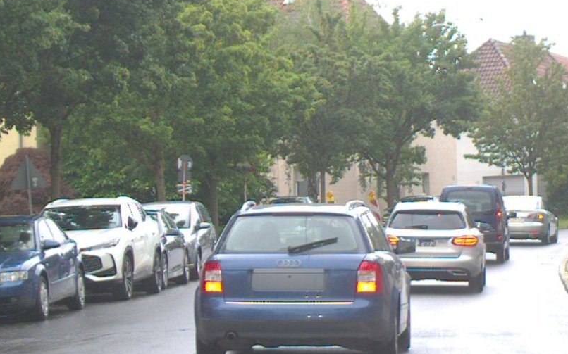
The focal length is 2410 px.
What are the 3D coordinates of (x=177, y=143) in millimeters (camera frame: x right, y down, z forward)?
(-2789, -884, 63371)

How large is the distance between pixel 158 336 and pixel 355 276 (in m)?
6.90

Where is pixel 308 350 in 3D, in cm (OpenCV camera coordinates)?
(20, 143, 2001)

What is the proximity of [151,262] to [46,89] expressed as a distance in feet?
17.0

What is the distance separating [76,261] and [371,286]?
1429cm

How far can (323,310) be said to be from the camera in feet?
63.8

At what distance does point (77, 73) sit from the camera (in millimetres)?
41400

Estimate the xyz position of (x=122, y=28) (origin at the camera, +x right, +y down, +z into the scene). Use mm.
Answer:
(-2842, -2616, 42619)

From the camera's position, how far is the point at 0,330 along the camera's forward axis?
98.2ft

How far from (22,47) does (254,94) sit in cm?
2723

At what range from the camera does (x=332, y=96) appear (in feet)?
231

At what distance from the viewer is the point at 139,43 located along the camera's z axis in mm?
42067

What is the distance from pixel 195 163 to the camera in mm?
67772

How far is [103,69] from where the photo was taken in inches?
1615

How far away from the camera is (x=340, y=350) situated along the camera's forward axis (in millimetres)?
20141

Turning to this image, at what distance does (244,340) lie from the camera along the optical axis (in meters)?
19.7
